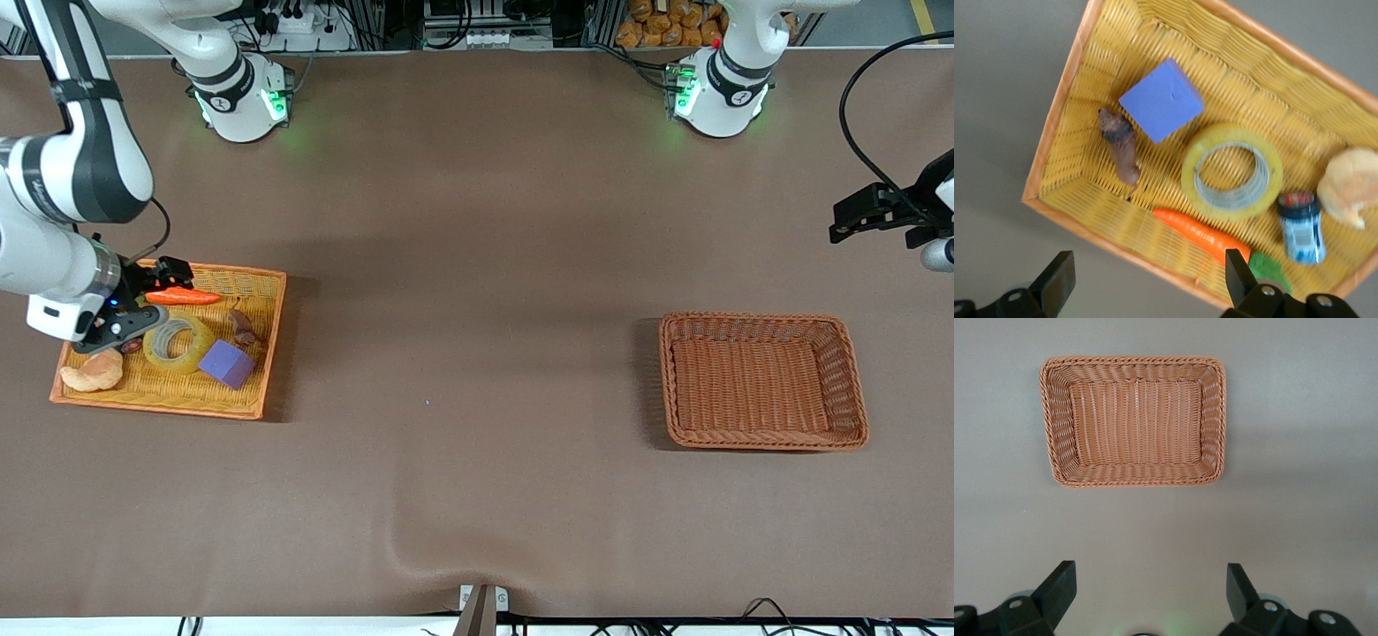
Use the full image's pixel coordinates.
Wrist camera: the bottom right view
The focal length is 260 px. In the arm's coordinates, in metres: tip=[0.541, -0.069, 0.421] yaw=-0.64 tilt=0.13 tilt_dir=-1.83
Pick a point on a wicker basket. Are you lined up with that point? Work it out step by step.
Wicker basket: at (1133, 359)
Going straight down, the gripper lands at: (1154, 471)
Offset right in the picture ≈ -0.030 m
Offset up in the picture ≈ 0.215 m
Picture right, in the arm's axes = (cos(yaw), sin(yaw)) = (cos(-0.64), sin(-0.64)) = (0.802, -0.597)
Picture up, in the arm's axes = (-sin(yaw), cos(yaw)) = (0.597, 0.802)
Move = offset right × picture right + offset up × picture up = -0.030 × (0.802, -0.597) + 0.215 × (0.597, 0.802) = (0.104, 0.190) m
Target = tip + move = (0.541, -0.069) + (0.104, 0.190) = (0.645, 0.121) m
Length of the move = √(0.104² + 0.190²) = 0.217 m
Lined up (within 0.02 m)? 0.217 ≥ 0.02, so no
